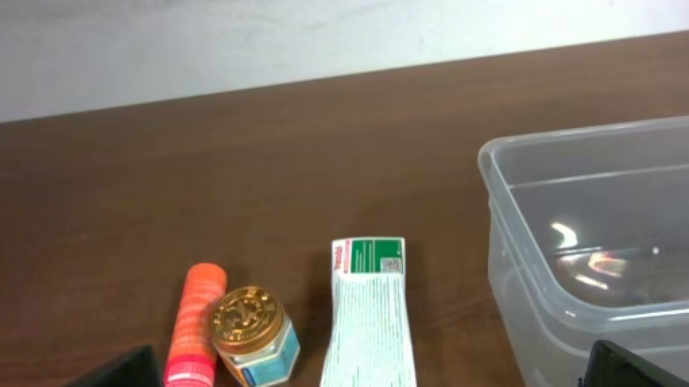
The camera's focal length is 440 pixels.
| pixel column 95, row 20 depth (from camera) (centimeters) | 55.0 |
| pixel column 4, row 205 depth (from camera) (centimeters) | 45.5 |
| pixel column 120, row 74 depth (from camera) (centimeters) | 58.9 |
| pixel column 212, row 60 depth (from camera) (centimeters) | 58.5 |
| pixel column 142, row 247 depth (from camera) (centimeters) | 37.4 |
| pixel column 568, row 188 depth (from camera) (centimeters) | 28.2 |
